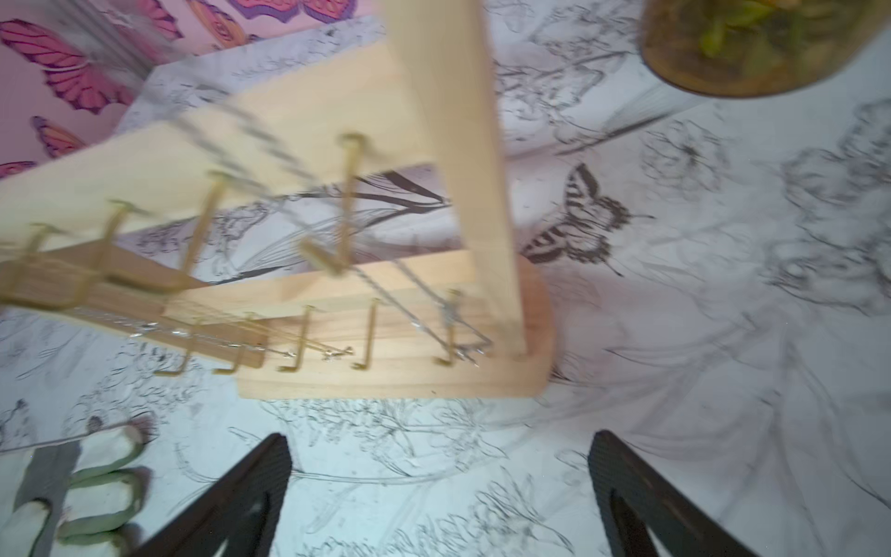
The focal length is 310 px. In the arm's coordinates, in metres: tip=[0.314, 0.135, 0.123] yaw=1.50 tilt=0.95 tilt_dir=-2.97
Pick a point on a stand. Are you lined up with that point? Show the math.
Stand: pixel (462, 169)
Going straight down, the gripper lands at: (497, 443)
Offset right in the image ≈ 0.023 m, after correcting for the viewing angle (in raw pixels, the point is left of the landing spot)
Offset up in the image ≈ 0.050 m
Image right, in the arm's axes = (cos(yaw), sin(yaw)) = (cos(1.50), sin(1.50)) = (0.071, 0.997)
Image up, in the arm's axes = (-sin(yaw), cos(yaw)) = (-0.997, 0.071)
Move = offset right × image right + offset up × image up = 0.023 × (0.071, 0.997) + 0.050 × (-0.997, 0.071) = (-0.048, 0.026) m
Target = tip + move = (0.314, 0.135) + (-0.048, 0.026) = (0.266, 0.161) m
Distance to move = √((-0.048)² + 0.026²) = 0.055 m
Lined up (within 0.02 m)? 0.055 ≥ 0.02, so no
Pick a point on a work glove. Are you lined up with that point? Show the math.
Work glove: pixel (86, 482)
Going straight down, the gripper lands at: (497, 443)
Offset right in the image ≈ -0.356 m
Offset up in the image ≈ -0.035 m
Image right, in the arm's axes = (cos(yaw), sin(yaw)) = (cos(1.50), sin(1.50)) = (0.071, 0.997)
Image up, in the arm's axes = (-sin(yaw), cos(yaw)) = (-0.997, 0.071)
Move = offset right × image right + offset up × image up = -0.356 × (0.071, 0.997) + (-0.035) × (-0.997, 0.071) = (0.010, -0.357) m
Target = tip + move = (0.314, 0.135) + (0.010, -0.357) = (0.324, -0.222) m
Distance to move = √(0.010² + (-0.357)²) = 0.357 m
Lined up (within 0.02 m)? 0.357 ≥ 0.02, so no
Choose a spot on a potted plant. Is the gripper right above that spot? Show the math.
Potted plant: pixel (752, 47)
Going straight down, the gripper lands at: (497, 443)
Offset right in the image ≈ 0.182 m
Offset up in the image ≈ 0.213 m
Image right, in the arm's axes = (cos(yaw), sin(yaw)) = (cos(1.50), sin(1.50)) = (0.071, 0.997)
Image up, in the arm's axes = (-sin(yaw), cos(yaw)) = (-0.997, 0.071)
Move = offset right × image right + offset up × image up = 0.182 × (0.071, 0.997) + 0.213 × (-0.997, 0.071) = (-0.199, 0.197) m
Target = tip + move = (0.314, 0.135) + (-0.199, 0.197) = (0.115, 0.332) m
Distance to move = √((-0.199)² + 0.197²) = 0.280 m
Lined up (within 0.02 m)? 0.280 ≥ 0.02, so no
